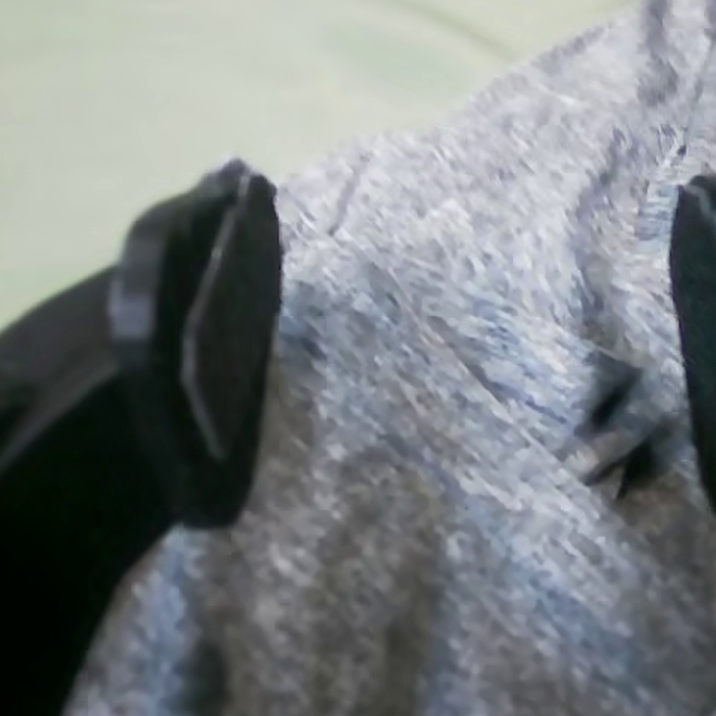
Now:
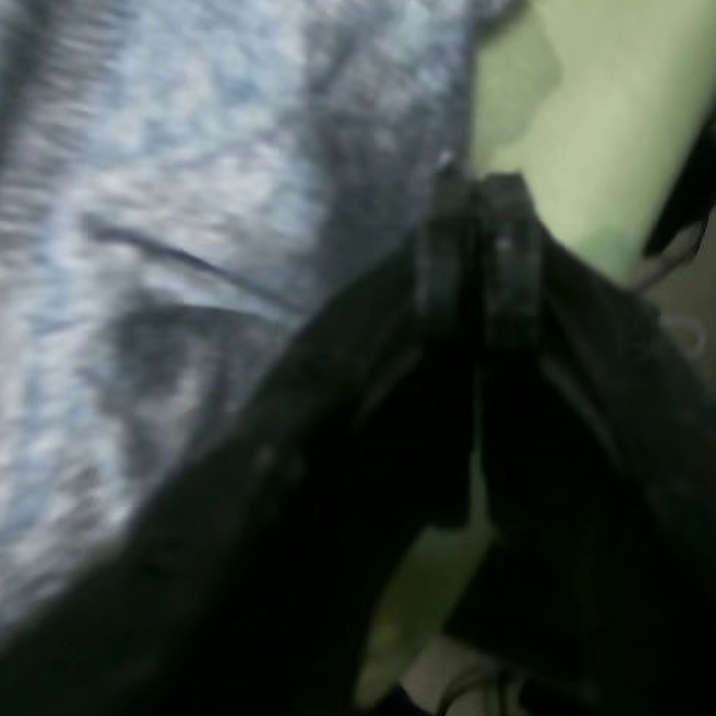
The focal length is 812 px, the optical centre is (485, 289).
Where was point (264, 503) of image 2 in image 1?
on the gripper
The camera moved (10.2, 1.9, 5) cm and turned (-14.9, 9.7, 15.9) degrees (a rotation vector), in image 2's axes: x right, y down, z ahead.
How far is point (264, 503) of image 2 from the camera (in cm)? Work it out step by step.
Match in image 1: it moves with the camera, so can't triangulate
Depth by eye ≈ 6.6 cm
